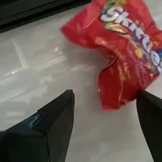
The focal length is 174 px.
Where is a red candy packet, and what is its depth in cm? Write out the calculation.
Position in the image: (128, 50)
Edges: (83, 8), (149, 84)
Size in the image = √((149 − 83)² + (84 − 8)²) = 101 px
Real size ≈ 6.2 cm
Distance = focal length × real size / size in the image = 174 × 6.2 / 101 = 10.7 cm
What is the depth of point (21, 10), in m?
0.11
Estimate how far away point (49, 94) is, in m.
0.12
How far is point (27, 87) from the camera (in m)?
0.12
